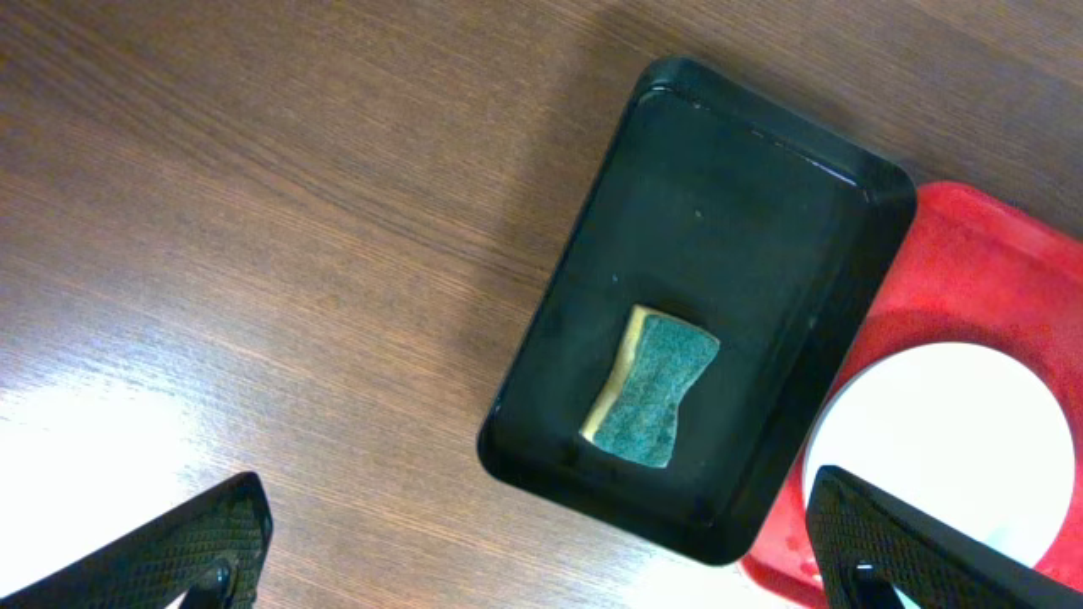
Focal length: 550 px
Q1. will need to grip the tray at (747,217), how wide is it
Report lengths in centimeters.
A1. 18.6

Q2. How long would the tray at (747,217) be if I held it up to a ruler? Report lengths in centimeters.
A2. 28.0

Q3. Please tell me how long the sponge at (667,352) is. Report lengths in centimeters.
A3. 9.2

